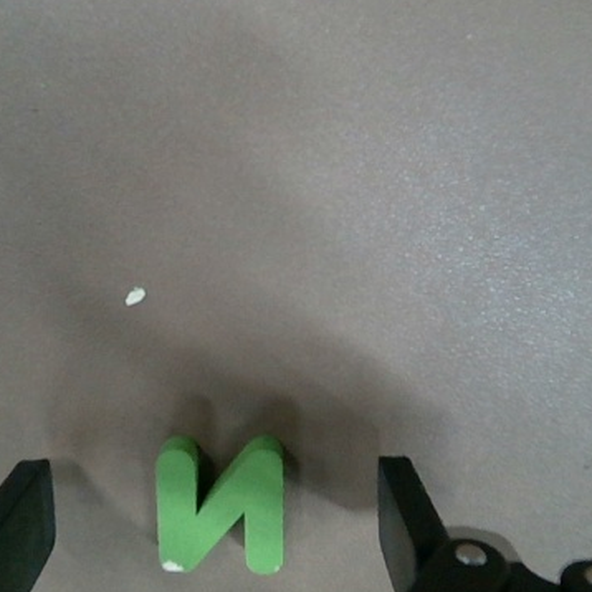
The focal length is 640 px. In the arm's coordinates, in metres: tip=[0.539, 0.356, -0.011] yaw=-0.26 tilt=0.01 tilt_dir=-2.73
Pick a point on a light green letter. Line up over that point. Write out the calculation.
Light green letter: at (247, 493)
Spot straight below the gripper: (214, 477)
Error right in the picture ≈ 0.009 m
Error up in the picture ≈ 0.004 m
Picture right, in the arm's axes = (cos(yaw), sin(yaw)) = (cos(-0.26), sin(-0.26)) = (0.966, -0.257)
Picture up, in the arm's axes = (-sin(yaw), cos(yaw)) = (0.257, 0.966)
Move = error right · picture right + error up · picture up = 0.009 · (0.966, -0.257) + 0.004 · (0.257, 0.966) = (0.010, 0.002) m
Target = tip + move = (0.539, 0.356) + (0.010, 0.002) = (0.549, 0.358) m
Distance to move = √(0.010² + 0.002²) = 0.010 m
Lined up to begin with (within 0.02 m)? 0.010 < 0.02, so yes
